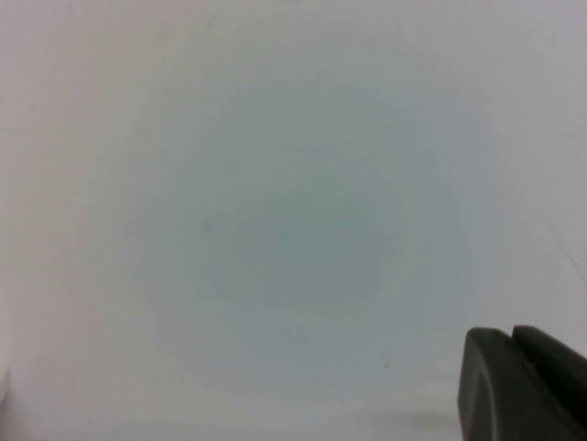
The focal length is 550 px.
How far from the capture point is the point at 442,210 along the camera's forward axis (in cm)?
69.5

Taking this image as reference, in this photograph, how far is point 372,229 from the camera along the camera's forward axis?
692mm

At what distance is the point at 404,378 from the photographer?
75.0 cm

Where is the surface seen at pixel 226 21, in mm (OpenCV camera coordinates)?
(-72, -231, 625)

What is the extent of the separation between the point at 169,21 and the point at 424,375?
1.795 ft

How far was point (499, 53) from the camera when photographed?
2.152 ft

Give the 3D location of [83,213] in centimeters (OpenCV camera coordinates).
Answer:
(-24.3, -1.7, 65.7)

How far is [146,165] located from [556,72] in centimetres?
50.0

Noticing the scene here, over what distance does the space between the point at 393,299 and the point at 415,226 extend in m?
0.10

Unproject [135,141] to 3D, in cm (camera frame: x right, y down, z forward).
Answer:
(-18.0, -10.0, 64.7)

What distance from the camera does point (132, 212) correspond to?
0.66m

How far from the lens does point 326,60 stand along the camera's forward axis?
25.19 inches

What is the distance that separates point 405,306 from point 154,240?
330 mm

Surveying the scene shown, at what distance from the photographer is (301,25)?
630mm

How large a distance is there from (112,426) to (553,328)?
1.958 feet

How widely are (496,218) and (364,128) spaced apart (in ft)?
0.68

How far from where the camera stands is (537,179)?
0.70m

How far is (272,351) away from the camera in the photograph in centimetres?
72.2
